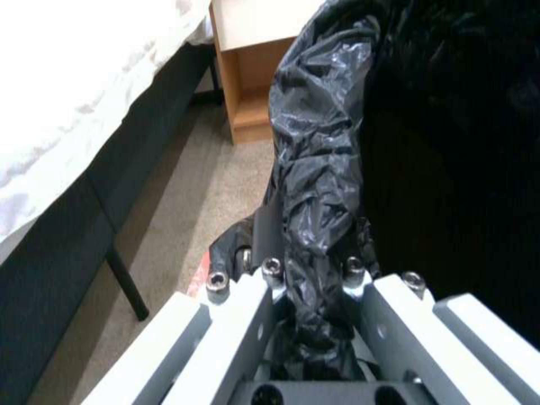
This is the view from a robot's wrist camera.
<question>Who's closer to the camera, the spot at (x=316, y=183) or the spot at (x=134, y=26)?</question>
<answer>spot at (x=316, y=183)</answer>
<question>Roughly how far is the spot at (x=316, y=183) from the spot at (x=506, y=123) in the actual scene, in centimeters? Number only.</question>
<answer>12.9</answer>
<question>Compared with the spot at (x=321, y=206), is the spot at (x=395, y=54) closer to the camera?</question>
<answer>no</answer>
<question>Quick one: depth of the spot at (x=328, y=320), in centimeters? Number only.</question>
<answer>9.1</answer>
